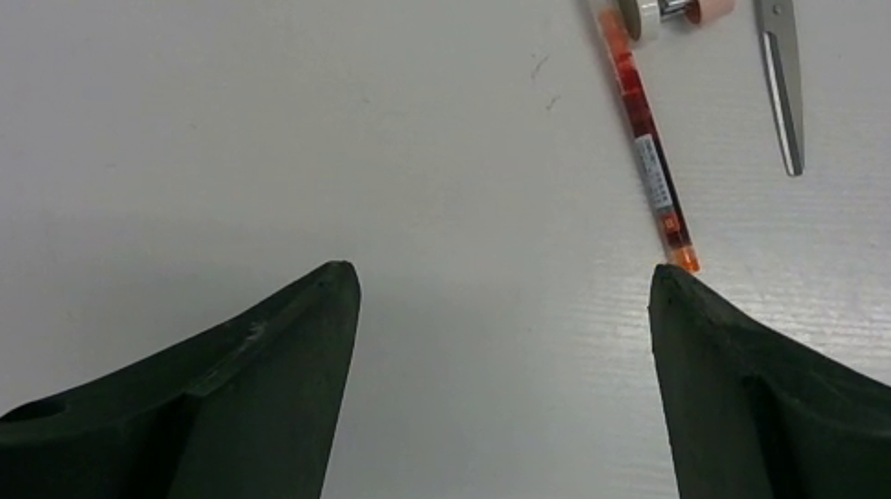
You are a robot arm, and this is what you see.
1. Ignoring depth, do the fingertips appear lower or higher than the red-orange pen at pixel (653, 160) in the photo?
lower
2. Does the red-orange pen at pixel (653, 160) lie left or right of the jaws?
right
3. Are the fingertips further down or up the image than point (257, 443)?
up
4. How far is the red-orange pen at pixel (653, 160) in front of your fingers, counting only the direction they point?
11.0 centimeters
